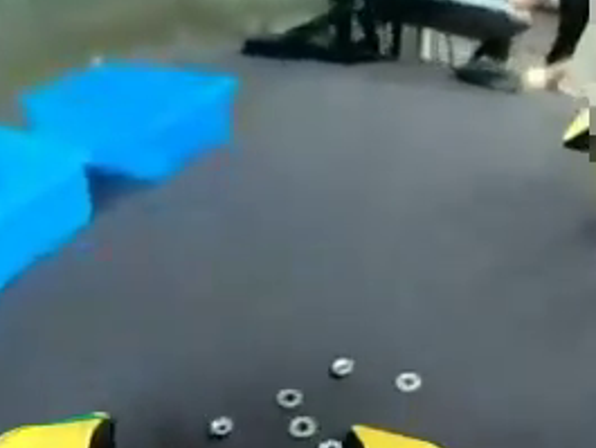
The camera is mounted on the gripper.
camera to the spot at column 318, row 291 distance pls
~10.1 inches.

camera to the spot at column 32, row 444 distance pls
~3.0 inches.

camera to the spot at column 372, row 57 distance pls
~27.4 inches.

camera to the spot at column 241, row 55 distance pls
~27.8 inches.

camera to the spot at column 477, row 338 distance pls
~9.0 inches.

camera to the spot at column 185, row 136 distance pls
~14.6 inches.

